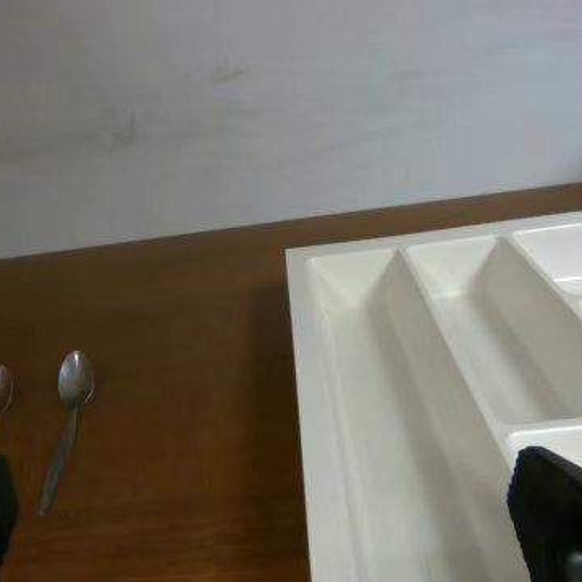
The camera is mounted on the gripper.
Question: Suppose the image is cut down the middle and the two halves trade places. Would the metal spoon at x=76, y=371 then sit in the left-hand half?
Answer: no

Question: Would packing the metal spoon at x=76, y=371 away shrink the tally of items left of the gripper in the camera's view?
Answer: yes

